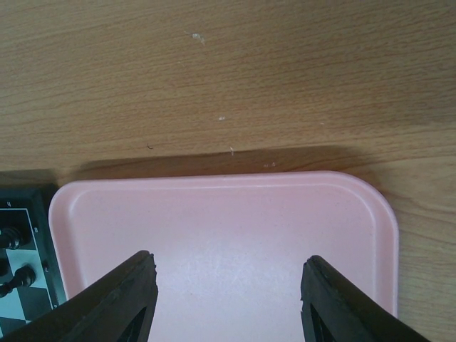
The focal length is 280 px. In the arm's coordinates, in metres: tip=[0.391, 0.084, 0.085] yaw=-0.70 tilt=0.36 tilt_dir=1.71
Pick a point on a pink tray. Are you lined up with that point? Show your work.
Pink tray: pixel (231, 239)
Where the gripper would land: (266, 203)
Error right in the image ~ -0.021 m
Error up in the image ~ -0.025 m
Image right, in the arm's axes = (cos(yaw), sin(yaw)) = (cos(-0.70), sin(-0.70)) = (0.765, -0.644)
Image up, in the arm's axes = (-sin(yaw), cos(yaw)) = (0.644, 0.765)
Move = error right * image right + error up * image up = -0.021 * (0.765, -0.644) + (-0.025) * (0.644, 0.765) = (-0.032, -0.006) m
Target = tip + move = (0.391, 0.084) + (-0.032, -0.006) = (0.359, 0.078) m
Length of the move = sqrt((-0.032)**2 + (-0.006)**2) = 0.033 m
Lined up (within 0.02 m)? 0.033 >= 0.02, so no
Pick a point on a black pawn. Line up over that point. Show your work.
Black pawn: pixel (24, 277)
Where the gripper would land: (266, 203)
Error right in the image ~ -0.177 m
Error up in the image ~ -0.069 m
Image right, in the arm's axes = (cos(yaw), sin(yaw)) = (cos(-0.70), sin(-0.70)) = (0.765, -0.644)
Image up, in the arm's axes = (-sin(yaw), cos(yaw)) = (0.644, 0.765)
Move = error right * image right + error up * image up = -0.177 * (0.765, -0.644) + (-0.069) * (0.644, 0.765) = (-0.180, 0.061) m
Target = tip + move = (0.391, 0.084) + (-0.180, 0.061) = (0.211, 0.145) m
Length of the move = sqrt((-0.180)**2 + 0.061**2) = 0.190 m
Lined up already (within 0.02 m)? 0.190 >= 0.02, so no
